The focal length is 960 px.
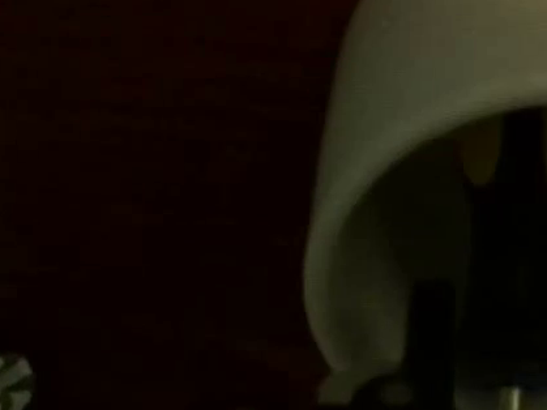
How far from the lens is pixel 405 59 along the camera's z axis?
0.165 m

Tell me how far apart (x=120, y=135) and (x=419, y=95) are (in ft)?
0.428

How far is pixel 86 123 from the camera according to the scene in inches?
10.37

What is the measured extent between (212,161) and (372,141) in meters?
0.122

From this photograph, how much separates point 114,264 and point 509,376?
0.150 m

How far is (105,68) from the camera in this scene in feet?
0.832

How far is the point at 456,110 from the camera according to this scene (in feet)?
0.464

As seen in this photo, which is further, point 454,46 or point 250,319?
point 250,319

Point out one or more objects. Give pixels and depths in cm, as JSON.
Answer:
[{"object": "screwdriver", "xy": [518, 287], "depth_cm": 17.2}]

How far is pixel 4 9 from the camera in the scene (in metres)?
0.247

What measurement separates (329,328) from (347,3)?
0.101 meters

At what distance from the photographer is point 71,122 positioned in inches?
10.40

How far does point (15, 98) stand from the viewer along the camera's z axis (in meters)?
0.262

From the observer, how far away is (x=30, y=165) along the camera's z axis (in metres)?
0.273

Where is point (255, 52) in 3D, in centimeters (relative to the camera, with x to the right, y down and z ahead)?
(-0.4, -3.8, 24.6)

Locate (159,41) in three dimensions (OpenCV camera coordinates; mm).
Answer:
(-27, -40, 247)
